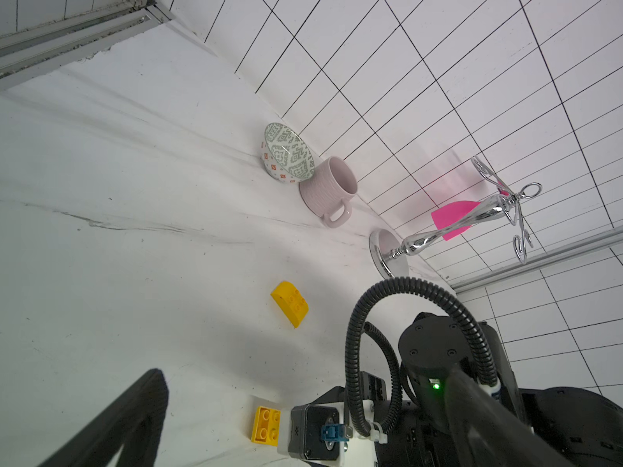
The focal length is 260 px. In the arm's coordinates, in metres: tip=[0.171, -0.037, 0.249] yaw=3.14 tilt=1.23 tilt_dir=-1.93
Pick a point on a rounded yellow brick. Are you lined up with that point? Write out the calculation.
Rounded yellow brick: at (289, 303)
Going straight down, the gripper lands at: (123, 413)
Offset right in the image ~ 0.169 m
Offset up in the image ~ 0.134 m
Image right, in the arm's axes = (cos(yaw), sin(yaw)) = (cos(3.14), sin(3.14)) = (-1.000, 0.002)
Image up, in the arm's axes = (-sin(yaw), cos(yaw)) = (-0.002, -1.000)
Move = offset right * image right + offset up * image up = 0.169 * (-1.000, 0.002) + 0.134 * (-0.002, -1.000) = (-0.169, -0.134) m
New position = tip + move = (0.171, -0.037) + (-0.169, -0.134) = (0.002, -0.171) m
Distance to move = sqrt((-0.169)**2 + (-0.134)**2) = 0.216 m
Lined up (within 0.02 m)? 0.216 >= 0.02, so no
